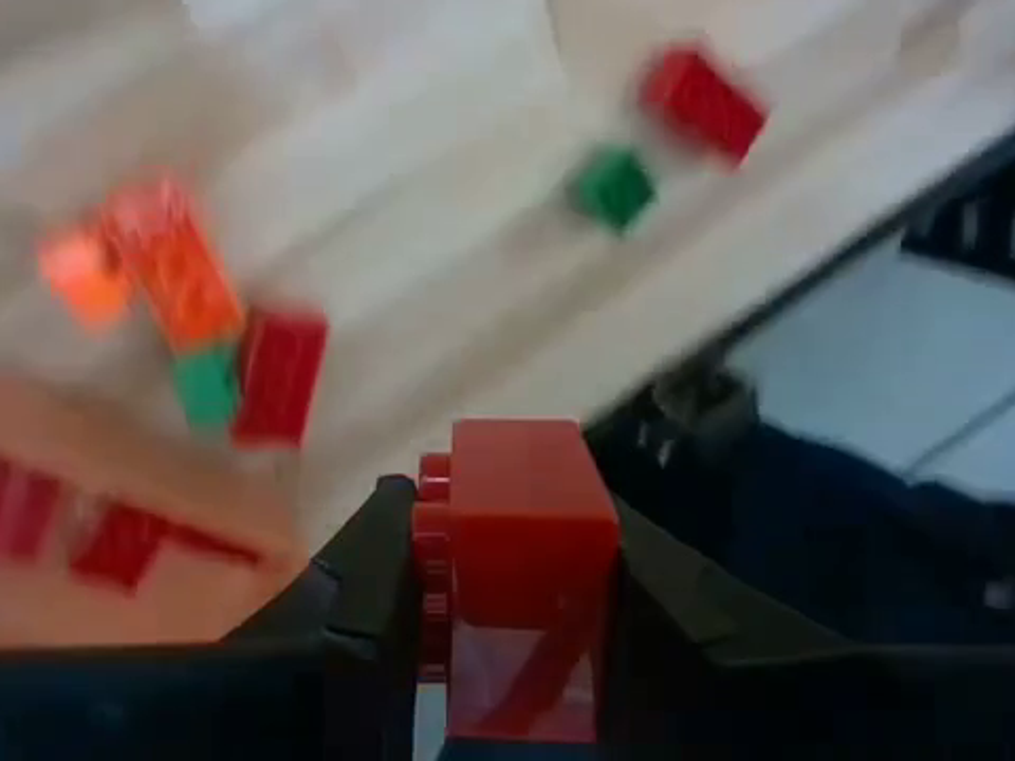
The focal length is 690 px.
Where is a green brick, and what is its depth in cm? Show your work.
Location: (612, 189)
Edges: (590, 216), (639, 161)
Size in the image = sqrt((639 - 590)^2 + (216 - 161)^2) = 74 px
True size: about 3.5 cm
Distance from the camera = focal length * true size / size in the image = 690 * 3.5 / 74 = 32.6 cm
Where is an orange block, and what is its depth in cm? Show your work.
Location: (153, 233)
Edges: (131, 188), (211, 344)
Size in the image = sqrt((211 - 131)^2 + (344 - 188)^2) = 175 px
True size: about 6.7 cm
Distance from the camera = focal length * true size / size in the image = 690 * 6.7 / 175 = 26.4 cm
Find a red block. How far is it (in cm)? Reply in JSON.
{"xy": [707, 106], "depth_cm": 33.1}
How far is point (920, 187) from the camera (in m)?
0.443
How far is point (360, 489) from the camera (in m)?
0.372
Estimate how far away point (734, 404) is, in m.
0.381
